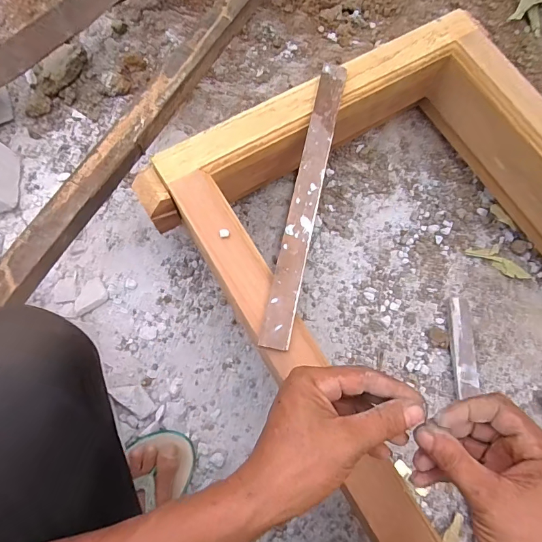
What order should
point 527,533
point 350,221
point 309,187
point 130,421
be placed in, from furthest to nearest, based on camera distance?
1. point 350,221
2. point 130,421
3. point 309,187
4. point 527,533

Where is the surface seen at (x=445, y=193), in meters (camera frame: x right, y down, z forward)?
(0.294, -0.130, 0.667)

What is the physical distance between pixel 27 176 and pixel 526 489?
0.78 metres

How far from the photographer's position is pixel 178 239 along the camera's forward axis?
63.5 cm

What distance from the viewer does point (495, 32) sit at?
72.4cm

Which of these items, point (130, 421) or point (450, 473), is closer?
point (450, 473)

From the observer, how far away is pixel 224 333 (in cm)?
60.9

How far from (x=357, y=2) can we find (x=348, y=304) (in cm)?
59.8

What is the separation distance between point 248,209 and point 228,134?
0.538 ft

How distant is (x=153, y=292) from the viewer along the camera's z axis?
624 mm

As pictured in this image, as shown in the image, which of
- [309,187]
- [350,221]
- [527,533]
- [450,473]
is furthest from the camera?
[350,221]

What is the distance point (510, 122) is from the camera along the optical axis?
20.94 inches

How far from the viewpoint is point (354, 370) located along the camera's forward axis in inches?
11.64

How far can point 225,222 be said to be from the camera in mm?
464

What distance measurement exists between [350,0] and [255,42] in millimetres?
205

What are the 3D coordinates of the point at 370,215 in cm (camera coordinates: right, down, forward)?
(16.3, -9.1, 64.8)

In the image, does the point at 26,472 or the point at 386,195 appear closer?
the point at 26,472

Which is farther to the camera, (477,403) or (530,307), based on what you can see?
(530,307)

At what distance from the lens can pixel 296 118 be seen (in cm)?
51.2

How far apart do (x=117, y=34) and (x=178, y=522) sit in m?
0.83

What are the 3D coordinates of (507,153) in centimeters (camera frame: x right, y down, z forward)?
(33.2, -16.5, 55.7)

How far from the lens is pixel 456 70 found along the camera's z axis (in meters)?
0.56

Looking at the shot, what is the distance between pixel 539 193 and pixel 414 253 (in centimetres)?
18.2
